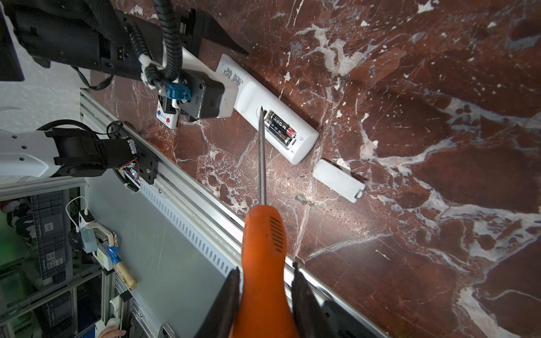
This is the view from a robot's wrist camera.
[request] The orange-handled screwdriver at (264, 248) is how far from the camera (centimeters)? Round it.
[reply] 8 cm
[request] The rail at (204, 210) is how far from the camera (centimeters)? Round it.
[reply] 38 cm
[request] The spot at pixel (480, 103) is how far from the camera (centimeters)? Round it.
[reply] 17 cm
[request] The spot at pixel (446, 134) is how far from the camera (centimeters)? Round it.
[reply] 18 cm
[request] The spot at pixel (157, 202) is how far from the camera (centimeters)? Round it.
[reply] 45 cm
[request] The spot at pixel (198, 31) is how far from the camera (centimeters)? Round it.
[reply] 20 cm
